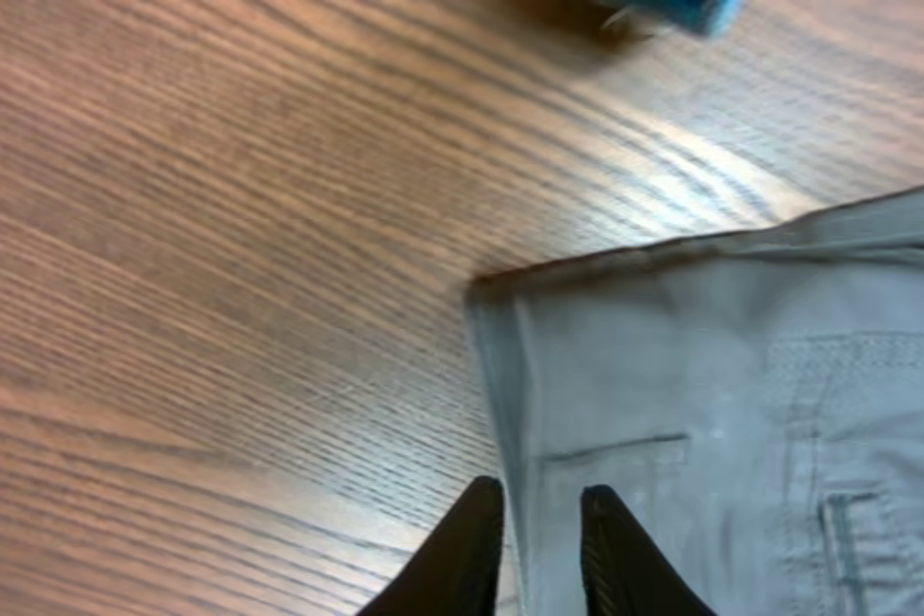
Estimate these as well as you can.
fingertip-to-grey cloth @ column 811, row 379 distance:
13 centimetres
